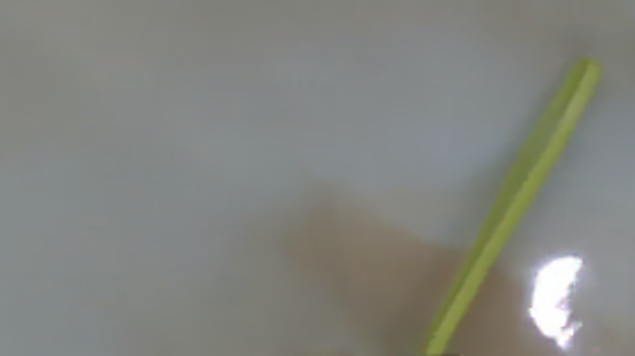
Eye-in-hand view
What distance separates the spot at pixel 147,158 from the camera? Roughly 0.323 m
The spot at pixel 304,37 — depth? Roughly 0.323 m
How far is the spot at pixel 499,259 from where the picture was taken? Roughly 0.332 m
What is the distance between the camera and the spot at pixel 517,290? Roughly 0.333 m
